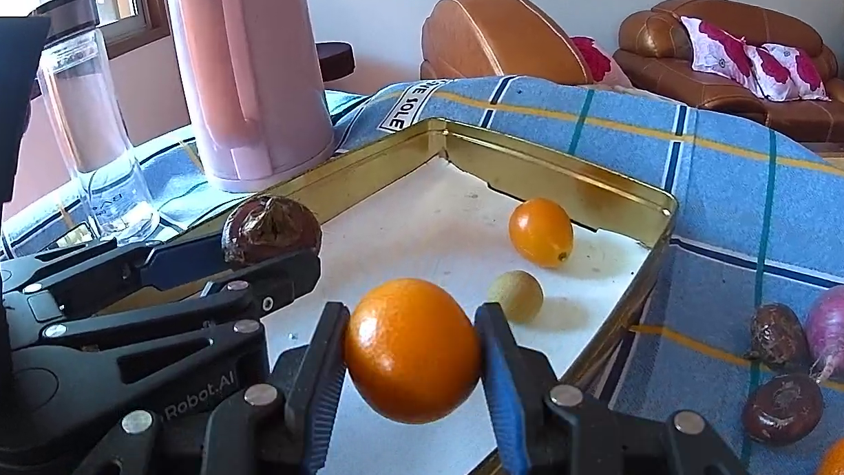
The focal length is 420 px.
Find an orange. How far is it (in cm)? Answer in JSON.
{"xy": [409, 341], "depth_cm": 9.5}
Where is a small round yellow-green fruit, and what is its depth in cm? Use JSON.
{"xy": [516, 289], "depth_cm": 19.5}
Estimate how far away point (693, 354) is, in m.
0.17
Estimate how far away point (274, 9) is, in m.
0.30
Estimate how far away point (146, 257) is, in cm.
14.9
